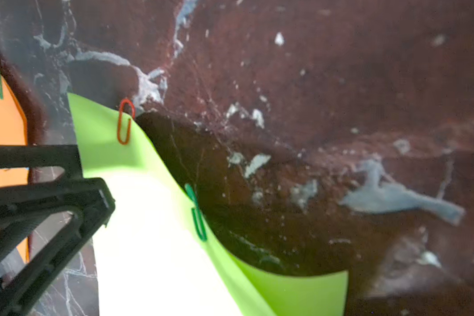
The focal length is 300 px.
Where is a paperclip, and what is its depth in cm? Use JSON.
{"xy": [188, 187], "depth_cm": 12.1}
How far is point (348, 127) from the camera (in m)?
0.076
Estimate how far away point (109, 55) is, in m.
0.132
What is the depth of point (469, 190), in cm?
6.4
